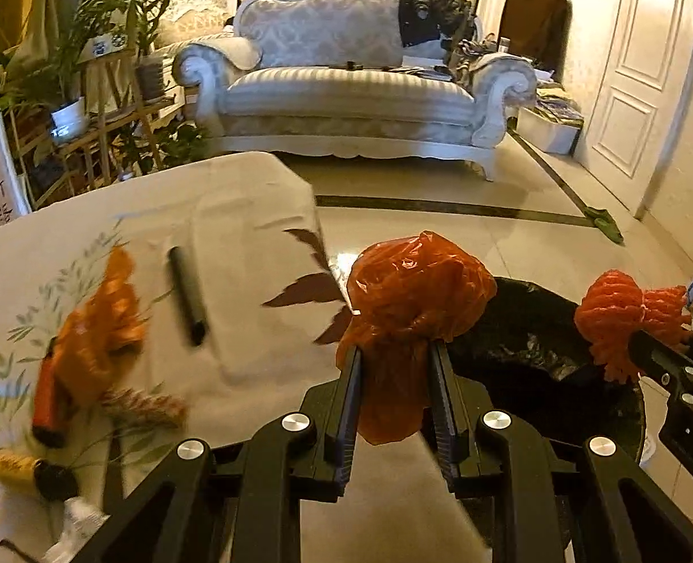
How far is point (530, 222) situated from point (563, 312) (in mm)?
1403

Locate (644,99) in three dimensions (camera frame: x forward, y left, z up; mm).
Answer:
(1367, -1830, 1156)

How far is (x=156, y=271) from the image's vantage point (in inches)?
9.66

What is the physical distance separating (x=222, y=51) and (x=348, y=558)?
1929 millimetres

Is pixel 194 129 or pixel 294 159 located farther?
pixel 294 159

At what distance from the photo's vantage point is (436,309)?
0.378 ft

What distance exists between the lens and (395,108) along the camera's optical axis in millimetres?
1546

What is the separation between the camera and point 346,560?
114 mm

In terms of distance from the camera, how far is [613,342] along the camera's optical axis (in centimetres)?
14.4

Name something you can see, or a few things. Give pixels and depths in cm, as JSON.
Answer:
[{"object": "tablecloth", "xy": [242, 205], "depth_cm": 31.0}]

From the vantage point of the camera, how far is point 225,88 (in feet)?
4.933

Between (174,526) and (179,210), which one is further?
(179,210)

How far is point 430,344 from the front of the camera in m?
0.111

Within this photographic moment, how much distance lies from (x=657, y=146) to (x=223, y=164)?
7.521 feet

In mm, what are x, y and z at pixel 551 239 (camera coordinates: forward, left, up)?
(1414, -943, 190)

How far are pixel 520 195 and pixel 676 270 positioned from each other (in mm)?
1026

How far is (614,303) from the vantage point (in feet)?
0.472

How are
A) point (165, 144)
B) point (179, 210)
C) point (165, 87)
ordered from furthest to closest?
point (165, 144) → point (165, 87) → point (179, 210)
